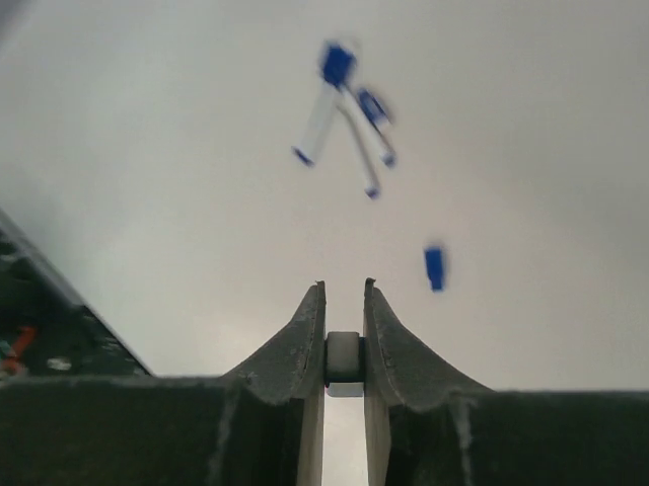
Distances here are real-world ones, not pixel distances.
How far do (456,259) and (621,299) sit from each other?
0.119m

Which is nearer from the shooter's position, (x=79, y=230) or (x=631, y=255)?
(x=631, y=255)

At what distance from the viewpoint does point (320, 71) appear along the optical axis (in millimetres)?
395

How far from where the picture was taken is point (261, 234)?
39.3cm

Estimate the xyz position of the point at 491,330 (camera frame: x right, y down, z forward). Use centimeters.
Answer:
(12.7, 6.7, 32.5)

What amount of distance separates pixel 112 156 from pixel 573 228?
0.432 metres

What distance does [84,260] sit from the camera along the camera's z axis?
448mm

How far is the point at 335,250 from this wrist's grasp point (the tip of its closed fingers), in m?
0.221

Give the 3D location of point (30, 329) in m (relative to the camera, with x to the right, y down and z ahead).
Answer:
(-0.285, 0.084, 0.441)

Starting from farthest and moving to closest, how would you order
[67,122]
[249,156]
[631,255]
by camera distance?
[67,122]
[249,156]
[631,255]

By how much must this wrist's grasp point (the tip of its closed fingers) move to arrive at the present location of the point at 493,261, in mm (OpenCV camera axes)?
(123, -2, 181)

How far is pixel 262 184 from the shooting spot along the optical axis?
40.0cm

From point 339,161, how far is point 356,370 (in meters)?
0.291

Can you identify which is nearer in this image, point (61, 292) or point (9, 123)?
point (61, 292)

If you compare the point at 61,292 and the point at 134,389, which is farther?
the point at 61,292

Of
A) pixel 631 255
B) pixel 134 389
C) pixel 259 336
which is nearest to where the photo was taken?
pixel 134 389

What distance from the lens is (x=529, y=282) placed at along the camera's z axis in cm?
32.1

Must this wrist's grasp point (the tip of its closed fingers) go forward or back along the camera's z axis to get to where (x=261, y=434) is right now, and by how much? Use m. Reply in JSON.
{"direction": "back", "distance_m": 0.104}

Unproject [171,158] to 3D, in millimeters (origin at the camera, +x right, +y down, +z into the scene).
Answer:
(-147, -82, 433)

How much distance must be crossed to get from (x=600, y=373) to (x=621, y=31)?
10.33 inches

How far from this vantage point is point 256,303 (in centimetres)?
38.6

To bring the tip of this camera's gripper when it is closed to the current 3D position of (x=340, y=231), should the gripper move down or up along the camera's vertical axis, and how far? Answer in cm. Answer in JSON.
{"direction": "up", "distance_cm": 2.7}

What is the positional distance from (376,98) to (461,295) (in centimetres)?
18.2

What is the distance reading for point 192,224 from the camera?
16.39 inches

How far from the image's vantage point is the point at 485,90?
0.350m

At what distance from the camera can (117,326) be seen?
0.426 m

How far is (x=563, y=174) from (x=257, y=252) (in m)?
0.259
